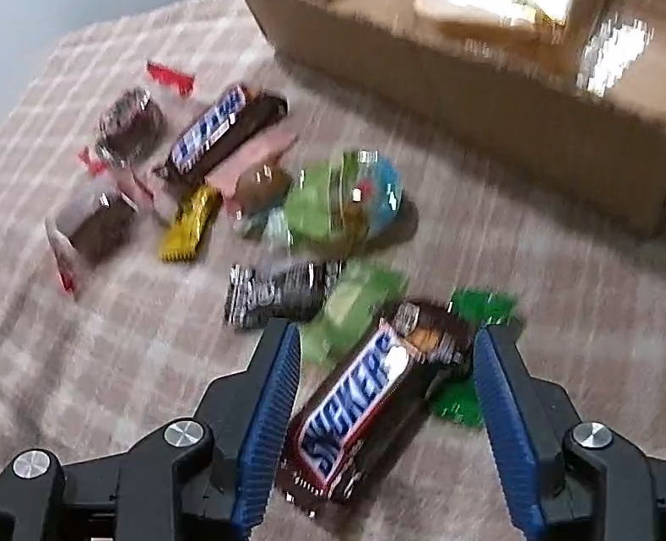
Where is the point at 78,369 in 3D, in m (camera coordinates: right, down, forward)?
(-0.130, 0.053, 0.240)

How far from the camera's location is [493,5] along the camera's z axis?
20.2 centimetres

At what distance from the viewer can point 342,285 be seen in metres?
0.204

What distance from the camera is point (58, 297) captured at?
27.1 centimetres

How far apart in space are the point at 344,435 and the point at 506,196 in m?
0.115

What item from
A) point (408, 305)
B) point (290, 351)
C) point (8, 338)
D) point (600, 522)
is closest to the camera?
point (600, 522)

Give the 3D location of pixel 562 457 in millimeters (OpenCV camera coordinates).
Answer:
(35, 31, 74)

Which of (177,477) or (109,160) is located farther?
(109,160)

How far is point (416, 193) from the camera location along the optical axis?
0.221 m

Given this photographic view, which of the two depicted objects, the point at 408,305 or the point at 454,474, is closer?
the point at 454,474

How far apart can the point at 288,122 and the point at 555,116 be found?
15.7cm

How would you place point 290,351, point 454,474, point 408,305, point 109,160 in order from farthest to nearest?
1. point 109,160
2. point 408,305
3. point 454,474
4. point 290,351

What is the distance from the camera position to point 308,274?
0.211 meters

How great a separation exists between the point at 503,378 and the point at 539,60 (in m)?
0.157

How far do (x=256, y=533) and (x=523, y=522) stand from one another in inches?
5.01

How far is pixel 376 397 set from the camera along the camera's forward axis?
0.162 m

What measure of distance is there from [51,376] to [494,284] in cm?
22.4

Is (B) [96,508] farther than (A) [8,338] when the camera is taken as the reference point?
No

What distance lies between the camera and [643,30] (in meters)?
0.206

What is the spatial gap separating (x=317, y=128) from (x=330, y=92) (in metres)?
0.026

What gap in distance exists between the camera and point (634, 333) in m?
0.158

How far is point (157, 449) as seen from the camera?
78mm

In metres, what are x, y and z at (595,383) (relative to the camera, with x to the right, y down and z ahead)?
(0.085, 0.040, 0.155)
